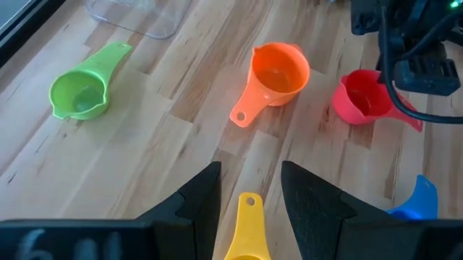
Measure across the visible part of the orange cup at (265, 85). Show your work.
Real size ≈ 6.8 cm
Edges: (248, 79), (295, 95)
Size in the image = √((295 - 248)² + (95 - 79)²) = 50 px
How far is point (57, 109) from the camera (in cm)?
27.9
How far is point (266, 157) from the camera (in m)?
0.335
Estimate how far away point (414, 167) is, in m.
0.363
